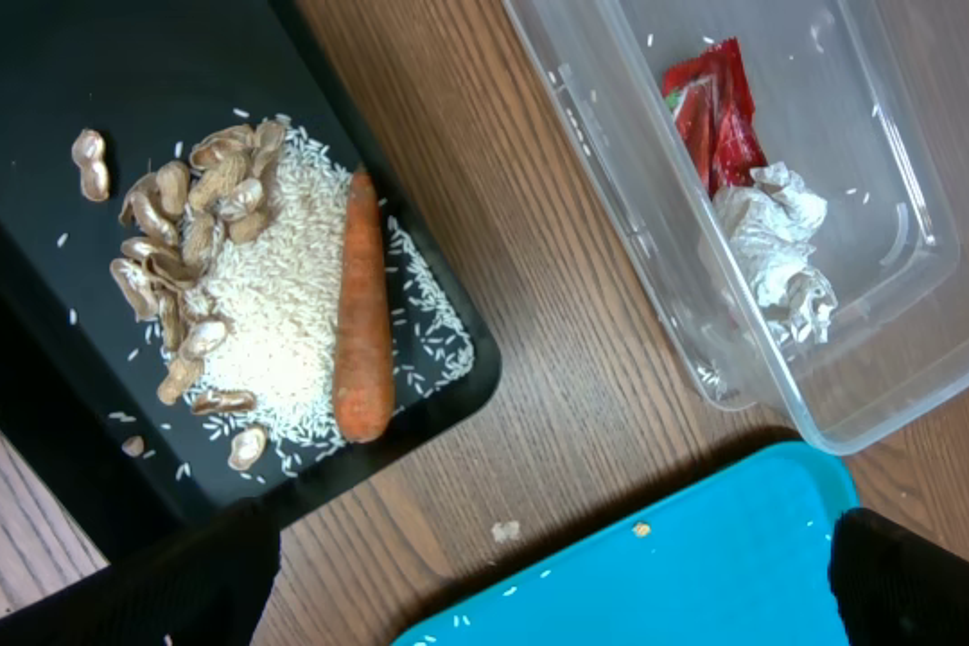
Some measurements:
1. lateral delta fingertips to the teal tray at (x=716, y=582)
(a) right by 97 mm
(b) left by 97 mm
(a) right by 97 mm
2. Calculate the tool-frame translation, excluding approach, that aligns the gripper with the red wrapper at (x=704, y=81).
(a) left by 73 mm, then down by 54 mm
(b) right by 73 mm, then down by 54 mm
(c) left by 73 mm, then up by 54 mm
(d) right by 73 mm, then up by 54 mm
(d) right by 73 mm, then up by 54 mm
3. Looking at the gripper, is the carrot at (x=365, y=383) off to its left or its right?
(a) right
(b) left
(b) left
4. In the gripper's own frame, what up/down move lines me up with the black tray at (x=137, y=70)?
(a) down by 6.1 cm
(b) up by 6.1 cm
(b) up by 6.1 cm
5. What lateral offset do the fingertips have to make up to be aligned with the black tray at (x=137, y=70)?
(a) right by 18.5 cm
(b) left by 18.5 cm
(b) left by 18.5 cm
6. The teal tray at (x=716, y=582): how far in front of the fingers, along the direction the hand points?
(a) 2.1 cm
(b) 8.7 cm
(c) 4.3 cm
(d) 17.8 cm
(d) 17.8 cm
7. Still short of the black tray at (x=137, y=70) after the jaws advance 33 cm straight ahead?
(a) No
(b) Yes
(a) No
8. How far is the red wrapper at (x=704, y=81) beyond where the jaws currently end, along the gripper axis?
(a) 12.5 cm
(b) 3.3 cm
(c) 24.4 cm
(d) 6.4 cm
(c) 24.4 cm
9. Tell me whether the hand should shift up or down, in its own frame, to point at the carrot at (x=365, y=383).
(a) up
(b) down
(b) down
